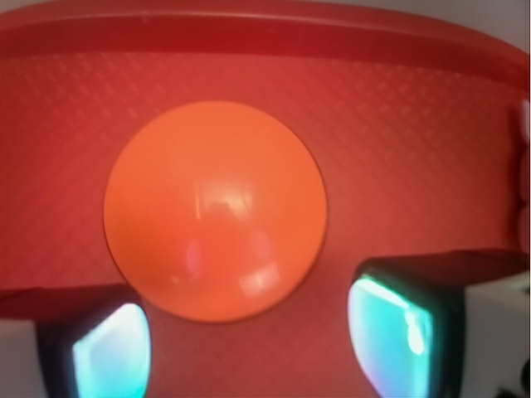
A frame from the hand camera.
Set the gripper width for the orange button: how wide is it (centimeters)?
roughly 7.0 centimeters
How far is the orange button from me, looking through this camera (centimeters)?
roughly 8.5 centimeters
